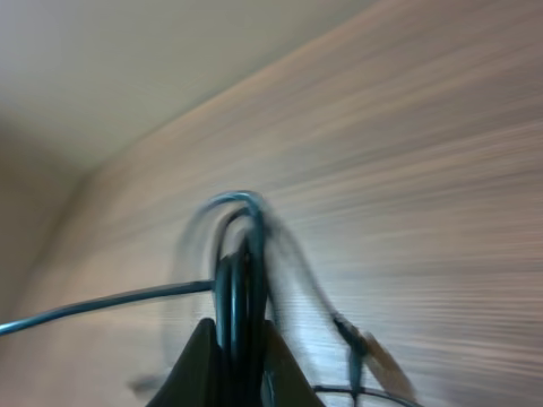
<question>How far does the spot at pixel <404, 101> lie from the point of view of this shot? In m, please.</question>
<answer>Approx. 0.328 meters</answer>
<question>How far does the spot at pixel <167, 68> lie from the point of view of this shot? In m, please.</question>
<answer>Approx. 0.593 meters</answer>
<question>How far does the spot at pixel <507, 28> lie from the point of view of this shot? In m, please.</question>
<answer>Approx. 0.298 meters</answer>
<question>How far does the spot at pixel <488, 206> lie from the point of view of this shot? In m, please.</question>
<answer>Approx. 0.236 meters</answer>
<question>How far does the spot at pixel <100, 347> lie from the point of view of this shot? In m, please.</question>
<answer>Approx. 0.439 meters</answer>
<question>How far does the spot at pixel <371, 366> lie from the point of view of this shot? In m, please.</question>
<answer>Approx. 0.229 meters</answer>
